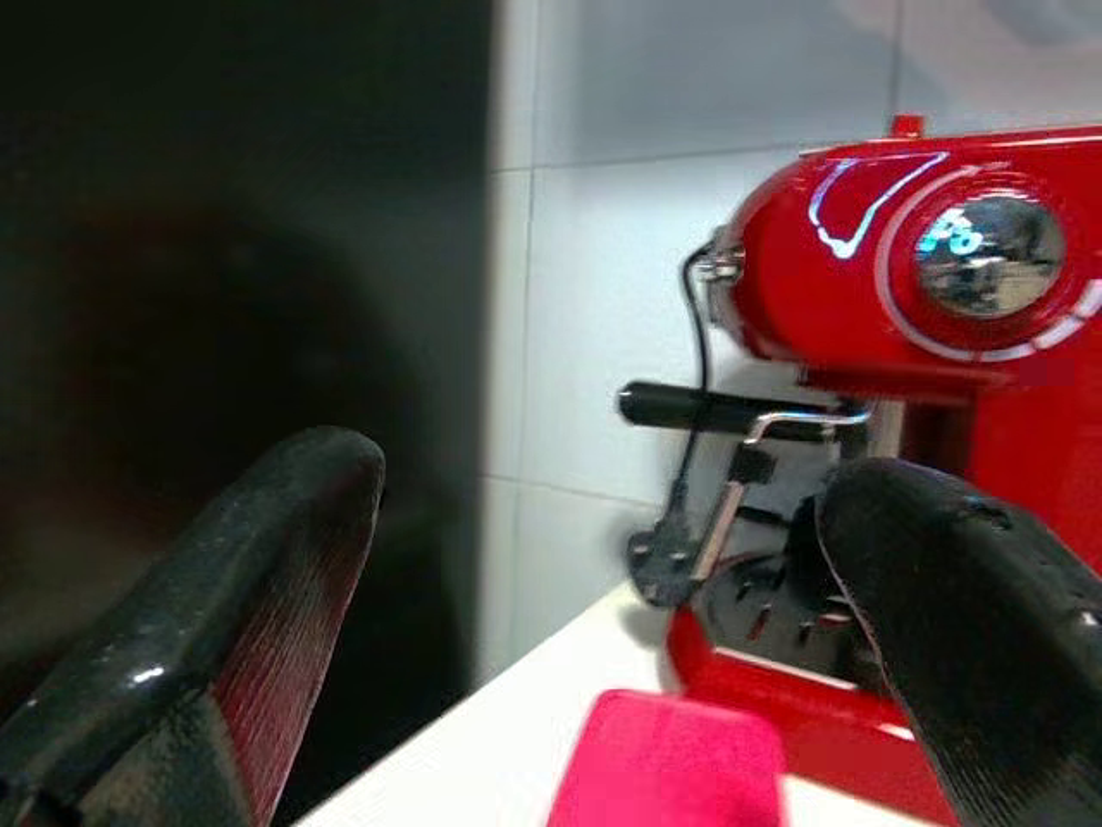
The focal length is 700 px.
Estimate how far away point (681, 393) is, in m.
0.418
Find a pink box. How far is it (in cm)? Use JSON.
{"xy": [663, 758], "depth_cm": 21.3}
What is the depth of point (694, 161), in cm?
54.3
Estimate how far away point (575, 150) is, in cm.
59.5
